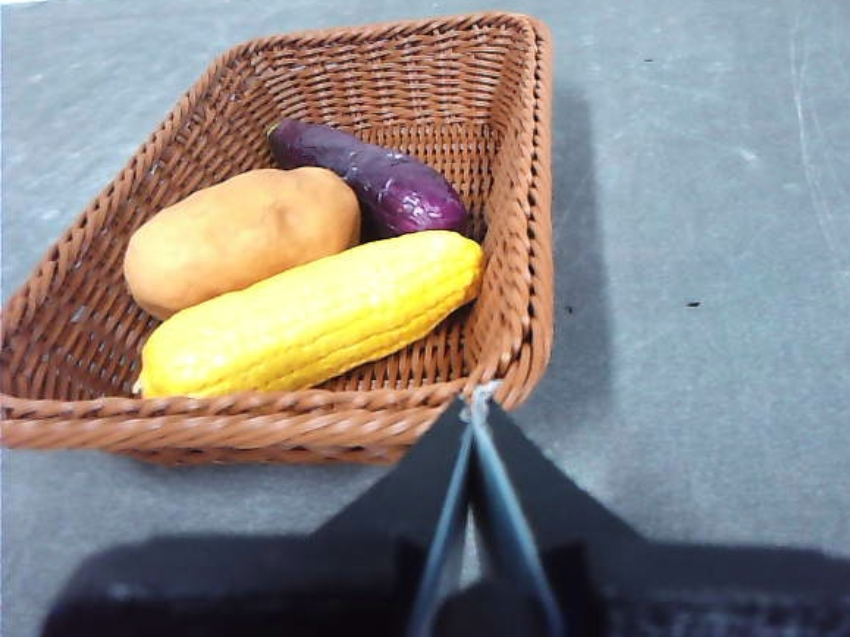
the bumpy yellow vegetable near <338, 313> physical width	0.04 metres
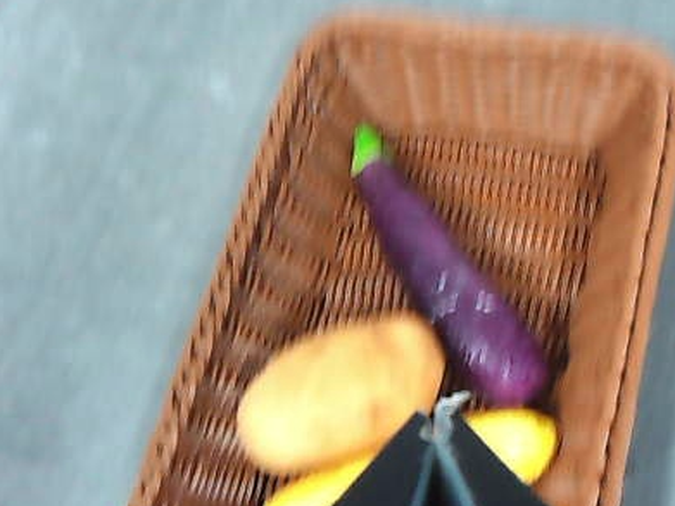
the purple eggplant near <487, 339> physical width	0.03 metres
